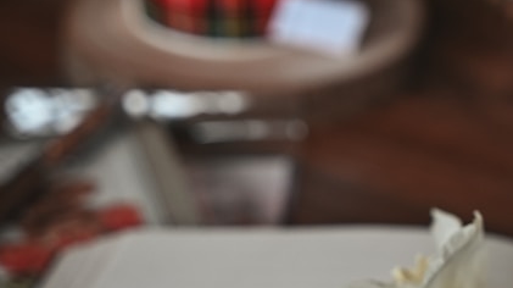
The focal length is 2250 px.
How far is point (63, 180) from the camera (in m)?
0.755
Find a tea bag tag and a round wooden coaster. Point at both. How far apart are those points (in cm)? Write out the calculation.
Tea bag tag: pixel (317, 21), depth ≈ 81.1 cm
Round wooden coaster: pixel (249, 64), depth ≈ 80.6 cm
Difference in the image plane ≈ 2.9 cm
Depth difference = 81.1 − 80.6 = 0.5 cm
Distance = √(difference in the image plane² + depth difference²) = √(2.9² + 0.5²) = 2.9 cm
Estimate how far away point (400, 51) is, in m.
0.816
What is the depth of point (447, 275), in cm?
61.5
